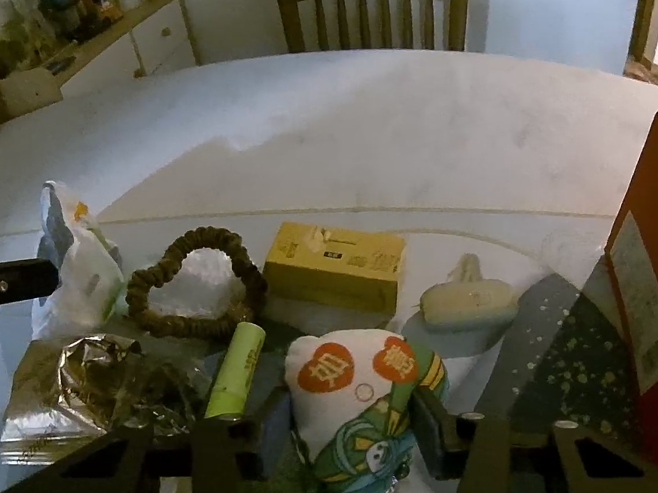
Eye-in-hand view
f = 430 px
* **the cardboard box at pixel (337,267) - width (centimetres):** 4.2
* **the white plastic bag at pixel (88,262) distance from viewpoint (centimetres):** 19.4
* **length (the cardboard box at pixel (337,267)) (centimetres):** 6.9
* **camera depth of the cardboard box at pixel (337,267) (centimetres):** 21.5
